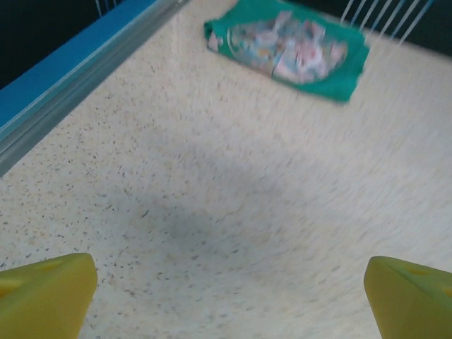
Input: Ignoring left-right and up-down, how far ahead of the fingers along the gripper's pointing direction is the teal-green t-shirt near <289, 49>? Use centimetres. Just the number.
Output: 31.9
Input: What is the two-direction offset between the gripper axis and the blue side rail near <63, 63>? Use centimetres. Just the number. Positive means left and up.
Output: (21.1, 3.5)
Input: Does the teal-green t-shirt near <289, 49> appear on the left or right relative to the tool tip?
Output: right
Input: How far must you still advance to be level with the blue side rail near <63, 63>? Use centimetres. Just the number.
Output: 29.4
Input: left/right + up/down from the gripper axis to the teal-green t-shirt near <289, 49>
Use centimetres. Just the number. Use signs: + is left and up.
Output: (-7.5, 5.0)
